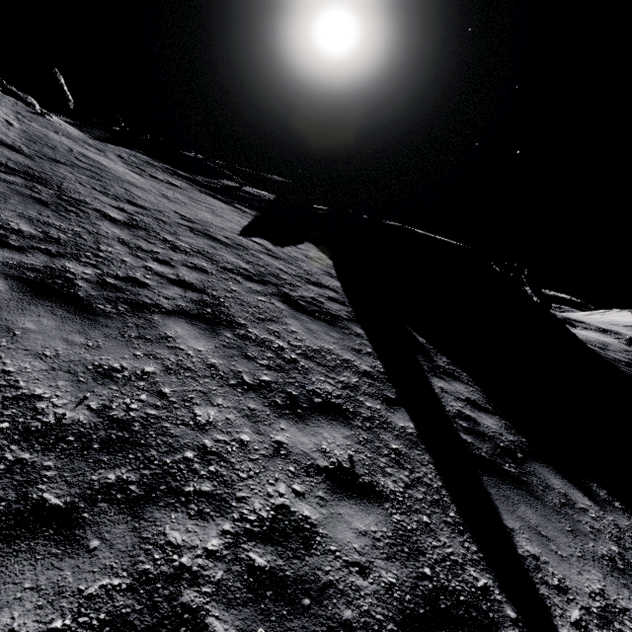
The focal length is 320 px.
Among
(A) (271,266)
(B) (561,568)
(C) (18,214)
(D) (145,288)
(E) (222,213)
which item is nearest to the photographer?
(B) (561,568)

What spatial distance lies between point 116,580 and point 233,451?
3.78 ft

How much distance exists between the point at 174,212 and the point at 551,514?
11.2 meters

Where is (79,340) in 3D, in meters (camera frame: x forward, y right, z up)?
(3.22, -2.41, -0.25)

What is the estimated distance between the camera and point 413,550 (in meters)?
2.66

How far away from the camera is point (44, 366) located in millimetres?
2760

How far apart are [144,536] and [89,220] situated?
21.4 ft

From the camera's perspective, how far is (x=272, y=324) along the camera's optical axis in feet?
18.1

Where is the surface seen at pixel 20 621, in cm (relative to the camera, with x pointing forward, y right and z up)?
(146, -136, -141)

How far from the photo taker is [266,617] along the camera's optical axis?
1.84 meters

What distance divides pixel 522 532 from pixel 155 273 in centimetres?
621

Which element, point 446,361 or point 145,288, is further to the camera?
point 446,361

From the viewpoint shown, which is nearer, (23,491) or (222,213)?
(23,491)

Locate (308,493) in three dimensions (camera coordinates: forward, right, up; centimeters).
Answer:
(273, -6, -153)

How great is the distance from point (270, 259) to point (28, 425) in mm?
7879

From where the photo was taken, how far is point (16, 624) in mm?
1445

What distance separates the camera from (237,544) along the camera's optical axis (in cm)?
213

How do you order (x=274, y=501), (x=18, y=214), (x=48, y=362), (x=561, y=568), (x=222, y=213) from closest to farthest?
(x=274, y=501), (x=48, y=362), (x=561, y=568), (x=18, y=214), (x=222, y=213)

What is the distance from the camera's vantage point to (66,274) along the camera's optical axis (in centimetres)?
424

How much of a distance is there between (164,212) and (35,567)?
9471 mm

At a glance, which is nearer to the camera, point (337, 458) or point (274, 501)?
point (274, 501)

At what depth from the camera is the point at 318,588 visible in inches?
82.7

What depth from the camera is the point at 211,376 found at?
141 inches
